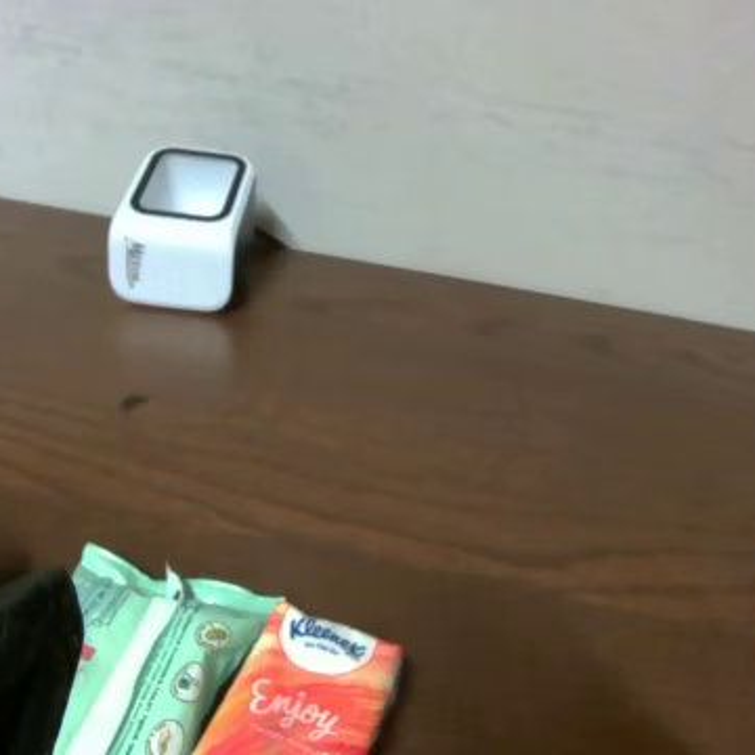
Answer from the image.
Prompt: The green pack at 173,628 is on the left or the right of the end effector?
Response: left

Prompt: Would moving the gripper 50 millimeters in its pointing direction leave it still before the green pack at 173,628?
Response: yep

